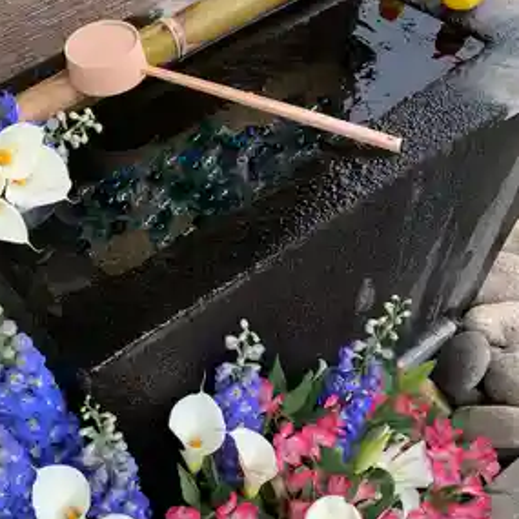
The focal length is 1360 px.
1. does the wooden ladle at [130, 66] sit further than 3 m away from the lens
no
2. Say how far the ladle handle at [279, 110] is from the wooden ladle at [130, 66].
approx. 0.2 m
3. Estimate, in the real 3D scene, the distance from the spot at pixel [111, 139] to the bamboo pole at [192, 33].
approx. 0.2 m
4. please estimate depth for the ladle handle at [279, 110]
approx. 1.5 m
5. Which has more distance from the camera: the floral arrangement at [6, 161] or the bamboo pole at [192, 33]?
the bamboo pole
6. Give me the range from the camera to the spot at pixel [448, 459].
approx. 1.5 m
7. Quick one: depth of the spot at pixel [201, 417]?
approx. 1.4 m
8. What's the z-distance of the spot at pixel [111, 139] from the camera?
approx. 1.6 m
